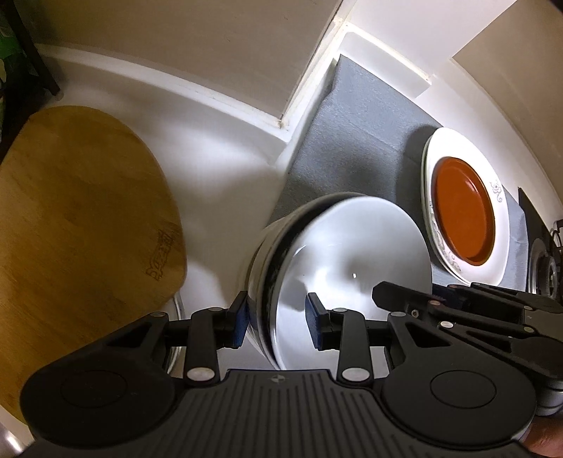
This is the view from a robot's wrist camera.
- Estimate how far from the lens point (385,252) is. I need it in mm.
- 166 millimeters.
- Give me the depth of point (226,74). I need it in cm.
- 17.0 centimeters.
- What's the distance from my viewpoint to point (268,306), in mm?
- 115 millimeters.
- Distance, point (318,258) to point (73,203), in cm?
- 21.5 centimeters.
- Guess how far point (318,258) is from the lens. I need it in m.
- 0.160 meters.
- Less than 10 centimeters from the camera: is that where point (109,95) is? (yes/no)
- No.
